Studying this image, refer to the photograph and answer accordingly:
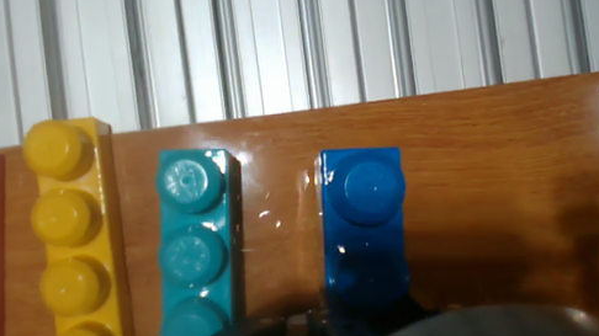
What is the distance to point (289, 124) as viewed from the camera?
28.9 centimetres

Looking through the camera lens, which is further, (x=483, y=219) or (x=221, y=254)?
(x=483, y=219)

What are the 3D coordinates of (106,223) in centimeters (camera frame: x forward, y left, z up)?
(26.5, 9.3, -2.7)

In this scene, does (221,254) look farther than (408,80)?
No

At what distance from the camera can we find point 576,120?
29.3cm

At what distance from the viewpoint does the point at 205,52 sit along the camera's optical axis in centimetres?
29.1

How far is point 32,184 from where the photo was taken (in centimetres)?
28.4

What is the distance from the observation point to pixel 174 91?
290 mm

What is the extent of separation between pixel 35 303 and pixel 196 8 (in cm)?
17.4

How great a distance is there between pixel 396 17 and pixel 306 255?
13.2 cm

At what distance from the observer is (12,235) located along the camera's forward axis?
282mm

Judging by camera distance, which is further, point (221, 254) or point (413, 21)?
point (413, 21)

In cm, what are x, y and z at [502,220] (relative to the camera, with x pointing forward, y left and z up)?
(28.9, -10.3, -2.7)

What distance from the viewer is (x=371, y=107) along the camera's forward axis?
0.953 ft

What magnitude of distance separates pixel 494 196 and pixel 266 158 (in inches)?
4.66

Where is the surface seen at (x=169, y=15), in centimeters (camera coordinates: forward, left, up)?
(29.2, 6.8, 8.0)

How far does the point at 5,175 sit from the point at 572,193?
0.955 feet

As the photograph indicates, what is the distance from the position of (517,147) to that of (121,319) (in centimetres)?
21.6

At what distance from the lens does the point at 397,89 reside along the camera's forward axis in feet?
0.961

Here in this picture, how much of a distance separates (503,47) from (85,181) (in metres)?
0.221

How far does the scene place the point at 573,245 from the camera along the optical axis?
28.9 cm
